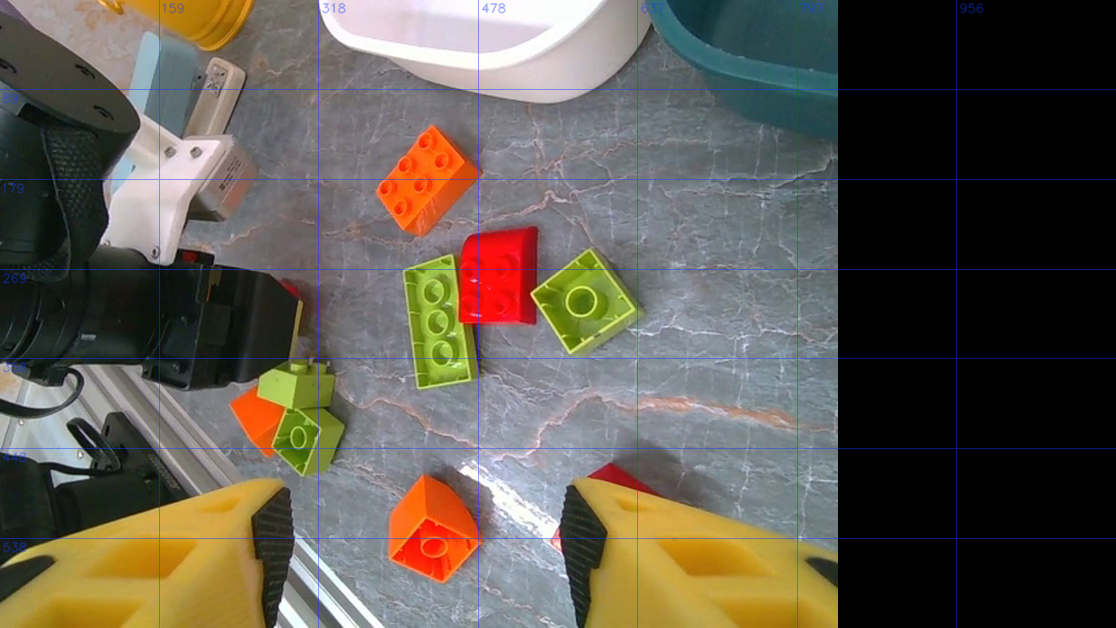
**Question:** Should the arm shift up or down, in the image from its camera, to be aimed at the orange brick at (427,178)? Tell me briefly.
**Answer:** Up from the camera's view.

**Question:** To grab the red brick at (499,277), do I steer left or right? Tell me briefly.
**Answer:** right

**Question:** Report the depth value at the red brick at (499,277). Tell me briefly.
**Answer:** The camera is 23.1 centimeters from the red brick at (499,277).

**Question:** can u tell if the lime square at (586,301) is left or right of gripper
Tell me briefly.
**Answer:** Looks like right.

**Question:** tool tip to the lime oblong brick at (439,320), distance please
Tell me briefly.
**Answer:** Close to 17.3 centimeters.

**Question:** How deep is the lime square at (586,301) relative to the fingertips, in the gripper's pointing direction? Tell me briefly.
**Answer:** Something like 12.3 centimeters.

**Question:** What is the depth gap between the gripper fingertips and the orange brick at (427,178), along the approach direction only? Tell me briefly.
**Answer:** I'd say 19.3 centimeters.

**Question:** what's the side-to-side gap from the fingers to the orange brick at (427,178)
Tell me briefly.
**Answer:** Around 0.1 centimeters right.

